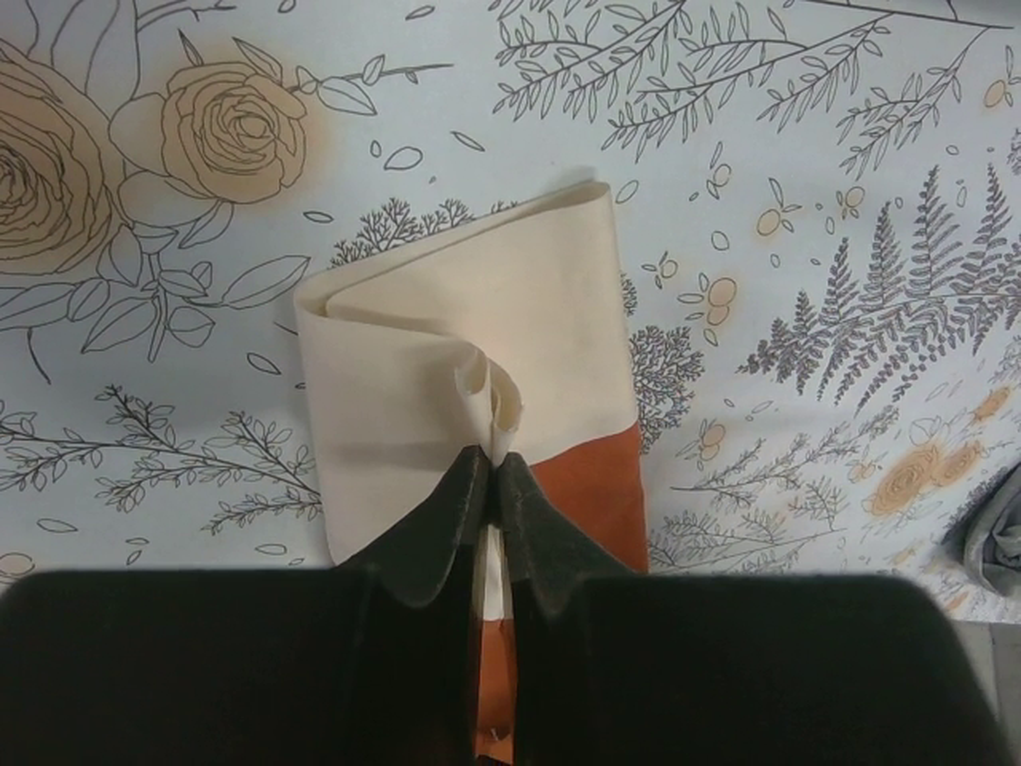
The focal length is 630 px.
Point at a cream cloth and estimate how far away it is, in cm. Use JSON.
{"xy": [476, 326], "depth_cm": 16.0}
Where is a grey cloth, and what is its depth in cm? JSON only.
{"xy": [994, 530], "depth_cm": 35.5}
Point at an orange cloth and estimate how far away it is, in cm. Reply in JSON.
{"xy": [594, 479], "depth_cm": 20.4}
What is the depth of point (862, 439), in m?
0.27
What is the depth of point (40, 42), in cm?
10.2
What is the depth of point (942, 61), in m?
0.18
